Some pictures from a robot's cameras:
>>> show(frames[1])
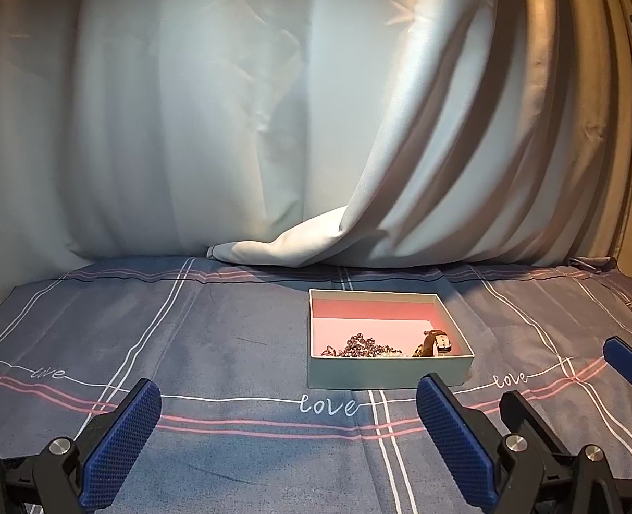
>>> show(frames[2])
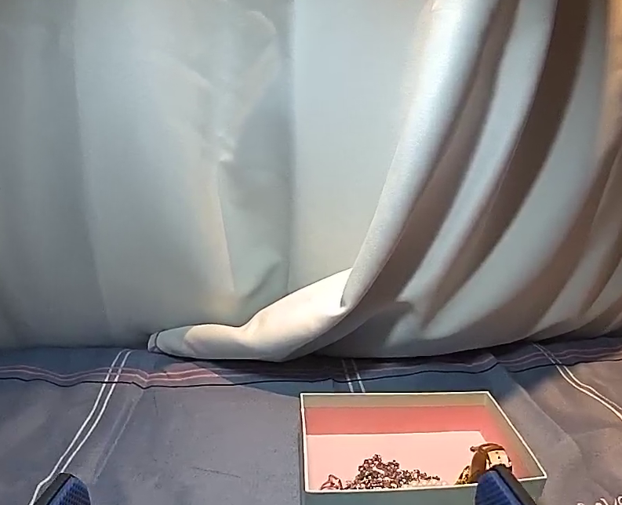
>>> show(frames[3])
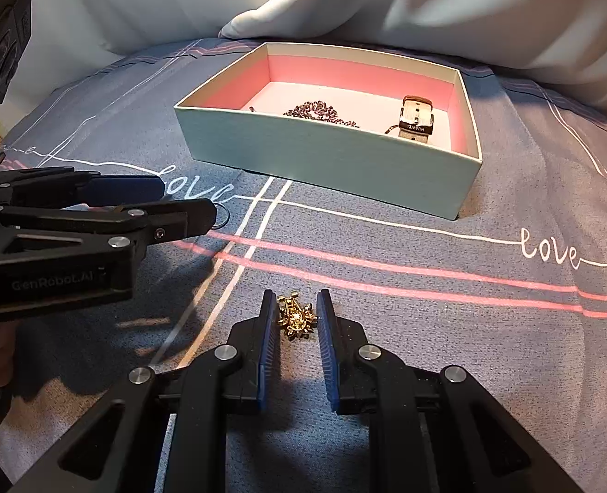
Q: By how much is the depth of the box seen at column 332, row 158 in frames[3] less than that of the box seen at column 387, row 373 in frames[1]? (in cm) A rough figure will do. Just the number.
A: 18
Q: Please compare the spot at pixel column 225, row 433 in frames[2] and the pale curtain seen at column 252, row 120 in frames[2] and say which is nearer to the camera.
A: spot at pixel column 225, row 433 in frames[2]
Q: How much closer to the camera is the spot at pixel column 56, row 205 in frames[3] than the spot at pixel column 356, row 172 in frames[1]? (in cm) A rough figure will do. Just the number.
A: 40
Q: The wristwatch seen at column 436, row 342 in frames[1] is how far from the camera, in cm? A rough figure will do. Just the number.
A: 36
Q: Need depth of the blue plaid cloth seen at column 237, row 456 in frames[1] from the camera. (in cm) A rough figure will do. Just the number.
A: 24
